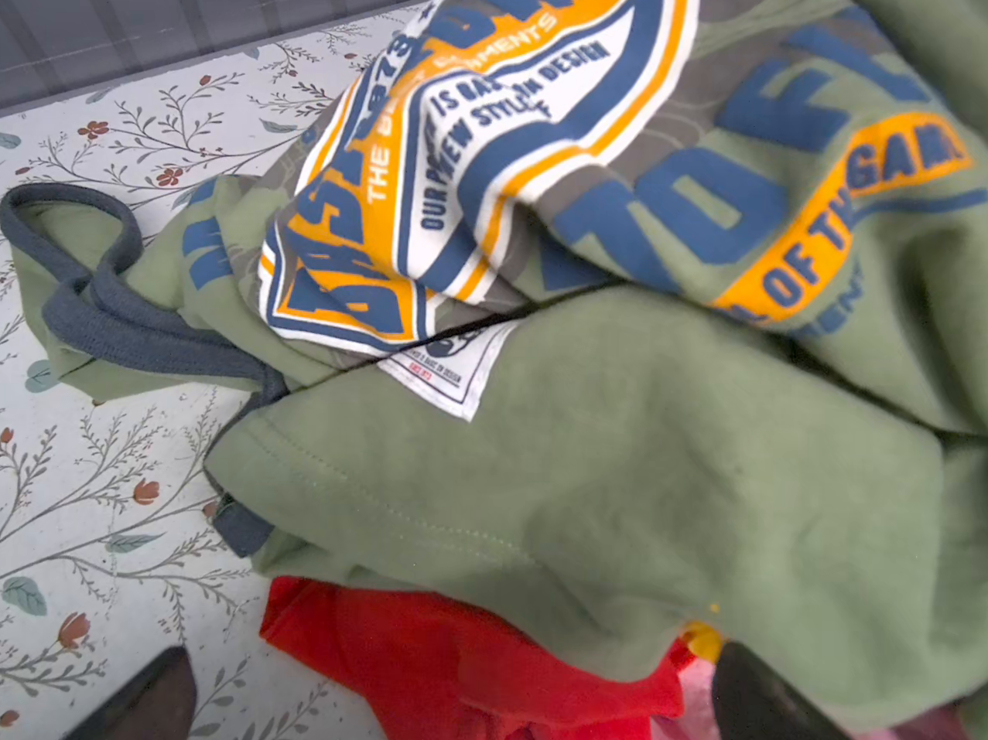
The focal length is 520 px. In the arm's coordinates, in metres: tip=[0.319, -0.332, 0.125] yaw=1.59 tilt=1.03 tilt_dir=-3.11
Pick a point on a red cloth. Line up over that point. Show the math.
Red cloth: pixel (469, 694)
Going straight down, the gripper lands at: (450, 702)
Offset right in the image ≈ 0.006 m
Offset up in the image ≈ 0.001 m
Image right, in the arm's axes = (cos(yaw), sin(yaw)) = (cos(1.59), sin(1.59)) = (-0.019, 1.000)
Image up, in the arm's axes = (-sin(yaw), cos(yaw)) = (-1.000, -0.019)
Move = offset right × image right + offset up × image up = 0.006 × (-0.019, 1.000) + 0.001 × (-1.000, -0.019) = (-0.001, 0.006) m
Goal = tip + move = (0.319, -0.332) + (-0.001, 0.006) = (0.318, -0.326) m
Length of the move = √((-0.001)² + 0.006²) = 0.006 m
Lined up before moving (within 0.02 m)? 0.006 < 0.02, so yes
